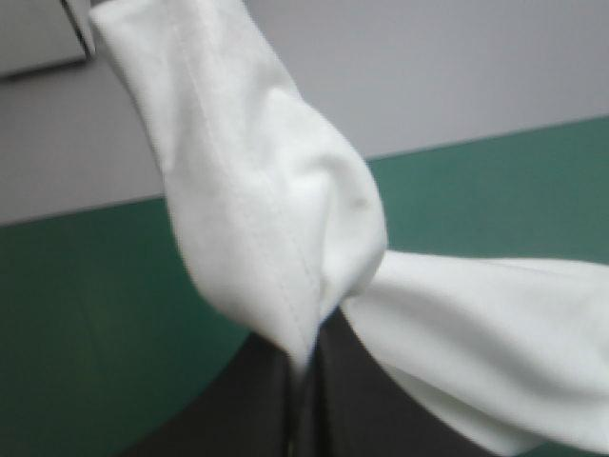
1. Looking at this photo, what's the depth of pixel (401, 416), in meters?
Roughly 0.068 meters.
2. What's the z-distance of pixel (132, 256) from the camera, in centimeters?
Roughly 57.8 centimeters.
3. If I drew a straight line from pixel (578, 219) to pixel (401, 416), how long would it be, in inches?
Roughly 23.4 inches.
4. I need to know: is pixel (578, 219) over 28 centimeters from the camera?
Yep.
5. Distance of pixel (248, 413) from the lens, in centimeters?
Roughly 6.9 centimeters.
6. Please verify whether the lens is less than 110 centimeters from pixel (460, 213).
Yep.
